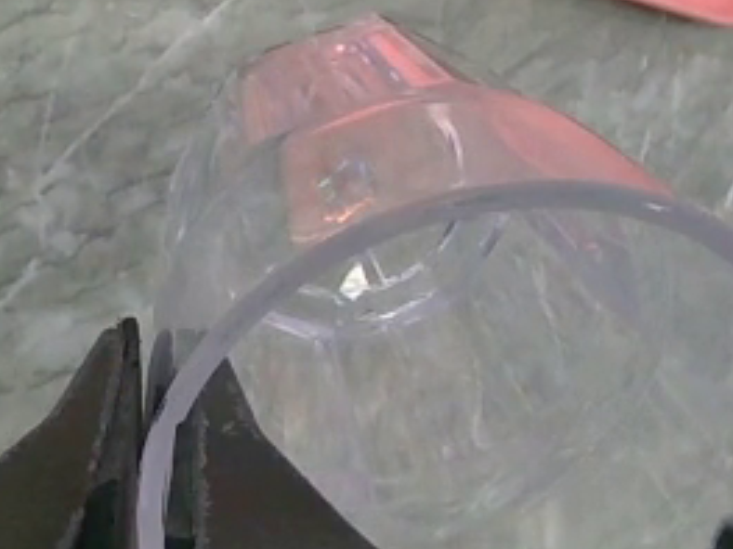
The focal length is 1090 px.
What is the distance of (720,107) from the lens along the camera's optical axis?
39.3 cm

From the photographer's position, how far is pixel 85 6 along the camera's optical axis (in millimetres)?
260

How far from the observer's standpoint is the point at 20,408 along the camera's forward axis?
26.9cm

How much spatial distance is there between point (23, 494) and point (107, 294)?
0.193 m

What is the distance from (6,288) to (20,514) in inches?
7.43

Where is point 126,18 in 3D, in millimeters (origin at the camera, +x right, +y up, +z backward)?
(-60, 64, -267)

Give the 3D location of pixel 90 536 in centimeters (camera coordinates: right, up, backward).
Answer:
(-2.1, -2.0, -8.1)

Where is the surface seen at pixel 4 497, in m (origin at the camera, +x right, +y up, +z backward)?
(-0.030, -0.018, -0.087)

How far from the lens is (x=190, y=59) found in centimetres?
27.9

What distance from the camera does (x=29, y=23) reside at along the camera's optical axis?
0.253 m

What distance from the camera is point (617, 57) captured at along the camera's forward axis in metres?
0.362

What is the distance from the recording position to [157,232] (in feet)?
0.924

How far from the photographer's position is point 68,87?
0.262m

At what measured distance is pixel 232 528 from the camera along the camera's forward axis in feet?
0.273

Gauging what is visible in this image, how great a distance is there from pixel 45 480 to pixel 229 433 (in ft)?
0.068
